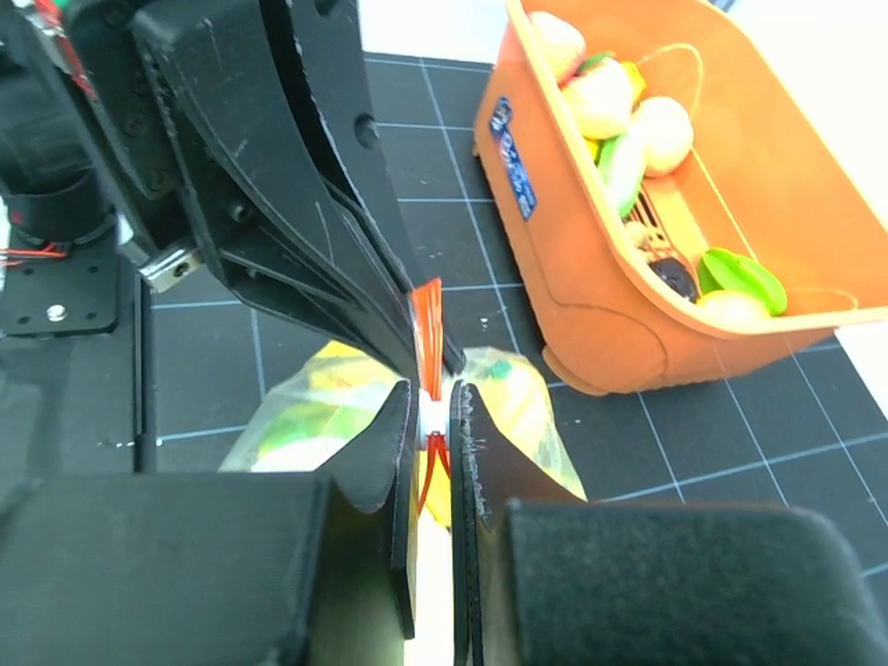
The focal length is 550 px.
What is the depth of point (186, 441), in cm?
36.8
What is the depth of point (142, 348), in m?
0.390
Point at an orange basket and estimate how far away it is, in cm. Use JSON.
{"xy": [759, 190], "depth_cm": 53.1}
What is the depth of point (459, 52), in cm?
67.6
